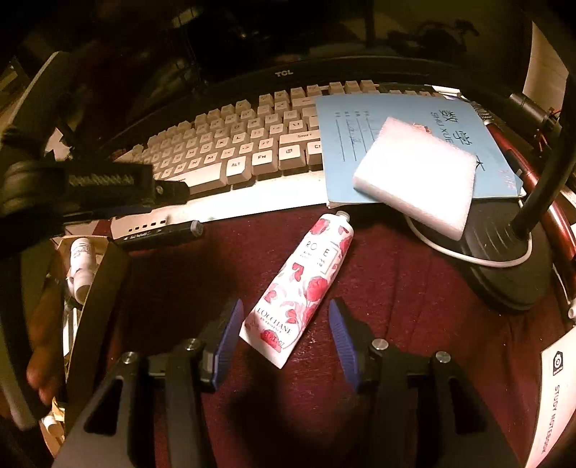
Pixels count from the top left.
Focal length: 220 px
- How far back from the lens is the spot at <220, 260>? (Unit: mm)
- Looks like 166 mm.
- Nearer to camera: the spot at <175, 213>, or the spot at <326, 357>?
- The closer one is the spot at <326, 357>.
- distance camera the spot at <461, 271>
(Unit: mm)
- About 112 mm from the camera.
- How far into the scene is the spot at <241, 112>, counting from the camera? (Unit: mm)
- Approximately 219 mm.
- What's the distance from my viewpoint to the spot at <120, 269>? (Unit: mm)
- The spot at <120, 269> sits about 177 mm away.
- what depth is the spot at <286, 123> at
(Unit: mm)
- It's 192 mm away.
